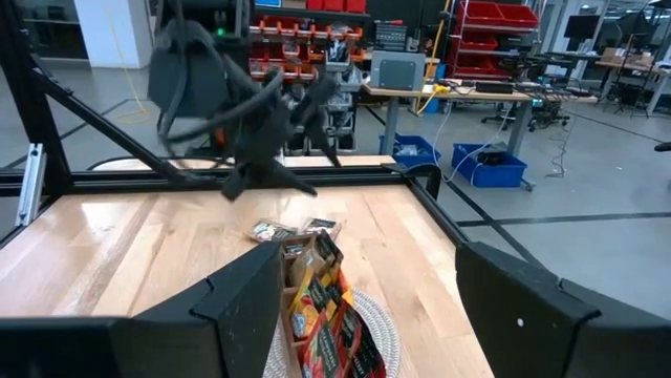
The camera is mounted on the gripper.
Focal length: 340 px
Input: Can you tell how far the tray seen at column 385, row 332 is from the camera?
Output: Approximately 41.4 centimeters
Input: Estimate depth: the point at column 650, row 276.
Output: Approximately 178.0 centimeters
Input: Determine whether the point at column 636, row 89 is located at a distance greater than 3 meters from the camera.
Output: Yes
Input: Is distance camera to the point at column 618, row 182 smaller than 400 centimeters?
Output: Yes
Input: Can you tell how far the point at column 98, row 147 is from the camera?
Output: Approximately 278.4 centimeters
